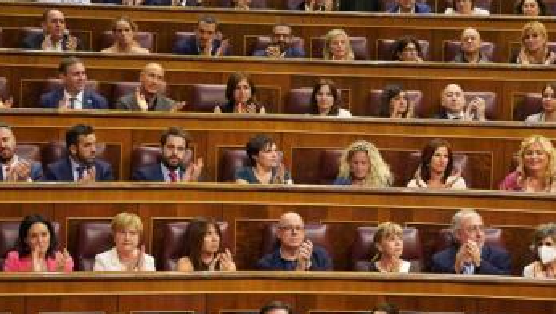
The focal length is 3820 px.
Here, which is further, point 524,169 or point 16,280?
point 524,169

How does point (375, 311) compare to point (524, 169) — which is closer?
point (375, 311)

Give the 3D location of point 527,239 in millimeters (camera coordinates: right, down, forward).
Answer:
(954, 313, 14570)

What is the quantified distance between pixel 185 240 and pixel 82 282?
1.32 meters

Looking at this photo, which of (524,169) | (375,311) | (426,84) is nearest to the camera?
(375,311)

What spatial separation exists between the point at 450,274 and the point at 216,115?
9.30ft

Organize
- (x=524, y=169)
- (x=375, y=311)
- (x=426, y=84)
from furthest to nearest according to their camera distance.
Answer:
(x=426, y=84) > (x=524, y=169) > (x=375, y=311)

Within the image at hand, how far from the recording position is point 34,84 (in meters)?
17.7

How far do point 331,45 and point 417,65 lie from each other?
47 cm

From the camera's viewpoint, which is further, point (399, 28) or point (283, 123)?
point (399, 28)

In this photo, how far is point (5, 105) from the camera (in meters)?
16.8

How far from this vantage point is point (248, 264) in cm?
1450

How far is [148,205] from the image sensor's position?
47.6 feet

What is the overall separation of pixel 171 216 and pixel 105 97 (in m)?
3.03

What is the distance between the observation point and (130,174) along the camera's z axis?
15.8 m

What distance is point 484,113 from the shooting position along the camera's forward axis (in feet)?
56.9

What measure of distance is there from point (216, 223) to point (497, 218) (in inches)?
48.5

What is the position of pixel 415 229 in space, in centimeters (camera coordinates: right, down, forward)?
(52, 27, 1438)

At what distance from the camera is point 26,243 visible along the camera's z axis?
13.4m

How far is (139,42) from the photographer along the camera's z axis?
1919 centimetres

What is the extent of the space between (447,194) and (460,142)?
1575mm

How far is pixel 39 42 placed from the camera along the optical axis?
62.0 feet

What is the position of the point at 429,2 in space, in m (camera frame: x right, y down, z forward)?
(0.89, -0.91, 22.42)
